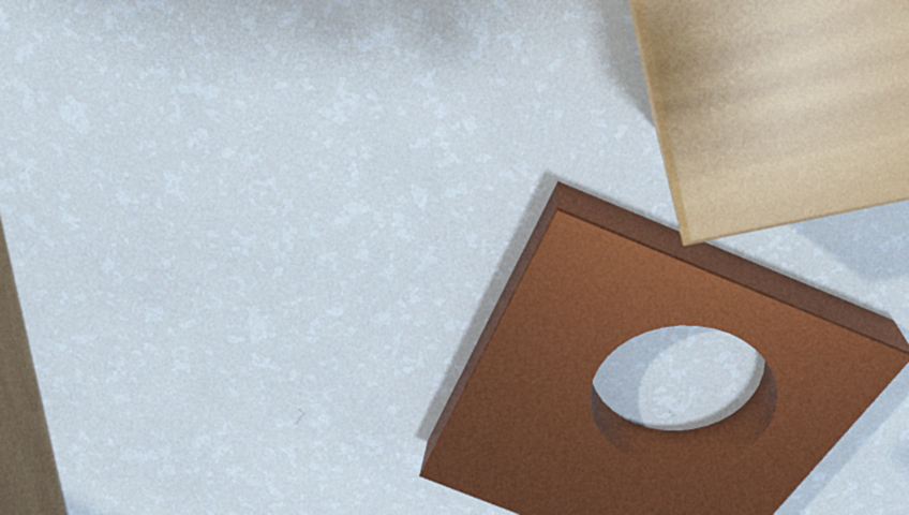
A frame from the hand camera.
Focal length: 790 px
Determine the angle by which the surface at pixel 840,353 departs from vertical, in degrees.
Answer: ~90 deg
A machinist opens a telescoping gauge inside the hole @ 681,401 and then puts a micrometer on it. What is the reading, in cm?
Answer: ~4.4 cm
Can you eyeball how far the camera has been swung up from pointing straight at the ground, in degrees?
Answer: ~30 deg
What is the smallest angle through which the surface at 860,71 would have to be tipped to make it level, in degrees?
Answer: ~0 deg
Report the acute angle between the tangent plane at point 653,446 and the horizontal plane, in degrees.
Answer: ~90 deg
